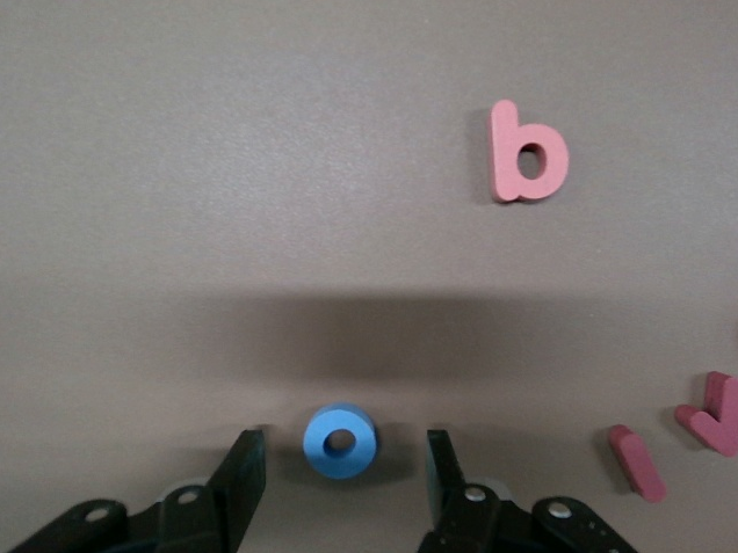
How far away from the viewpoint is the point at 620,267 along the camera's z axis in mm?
159

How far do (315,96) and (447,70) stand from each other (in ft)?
0.149

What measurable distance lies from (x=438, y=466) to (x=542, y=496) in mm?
62

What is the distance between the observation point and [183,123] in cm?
15.0

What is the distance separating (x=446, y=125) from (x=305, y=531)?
15.3cm

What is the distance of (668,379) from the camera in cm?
16.3

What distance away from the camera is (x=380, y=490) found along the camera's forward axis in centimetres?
16.2

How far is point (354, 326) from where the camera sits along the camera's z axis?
6.19 inches

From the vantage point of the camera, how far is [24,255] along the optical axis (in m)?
0.152

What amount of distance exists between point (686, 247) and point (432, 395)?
0.105 meters

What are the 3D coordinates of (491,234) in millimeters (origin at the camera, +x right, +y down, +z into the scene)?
(43, -15, 156)

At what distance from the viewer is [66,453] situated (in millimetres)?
157

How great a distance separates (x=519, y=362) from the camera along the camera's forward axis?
0.525 ft

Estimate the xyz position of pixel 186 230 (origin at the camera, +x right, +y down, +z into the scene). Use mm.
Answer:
(-62, -16, 153)

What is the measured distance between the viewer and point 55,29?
14.6 centimetres

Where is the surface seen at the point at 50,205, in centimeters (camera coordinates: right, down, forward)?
(-10.7, -2.4, 15.1)

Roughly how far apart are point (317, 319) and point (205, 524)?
73mm

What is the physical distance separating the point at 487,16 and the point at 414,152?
51mm
